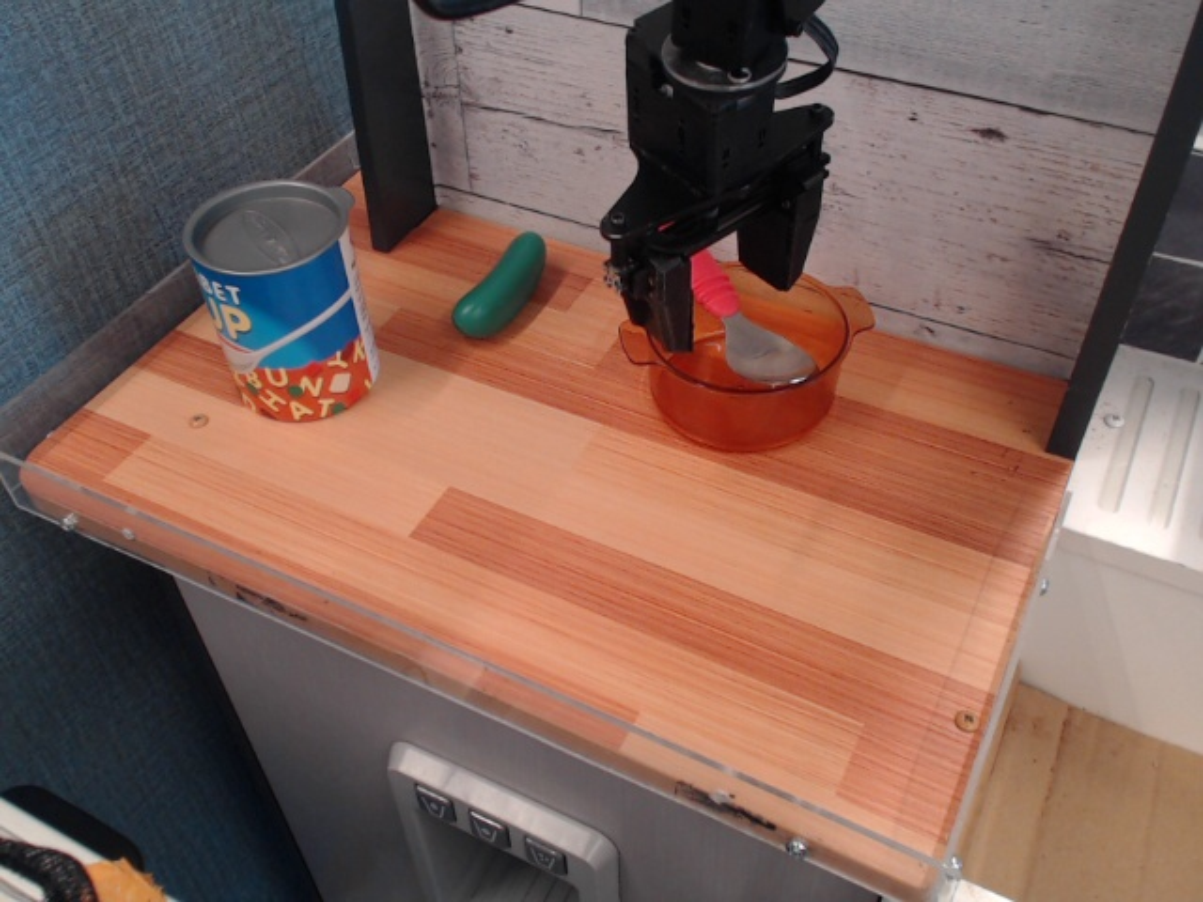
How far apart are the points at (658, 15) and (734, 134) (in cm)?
4.9
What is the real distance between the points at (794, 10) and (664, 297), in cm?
10.3
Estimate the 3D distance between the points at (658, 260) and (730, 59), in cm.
7.1
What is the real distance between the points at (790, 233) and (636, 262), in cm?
7.0
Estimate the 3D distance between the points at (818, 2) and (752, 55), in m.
0.03
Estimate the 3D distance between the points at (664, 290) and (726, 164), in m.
0.05
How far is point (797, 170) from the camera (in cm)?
41.8
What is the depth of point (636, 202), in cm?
38.8
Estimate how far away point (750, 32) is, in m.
0.34
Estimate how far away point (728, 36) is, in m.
0.35
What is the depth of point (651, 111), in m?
0.39
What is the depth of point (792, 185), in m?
0.42
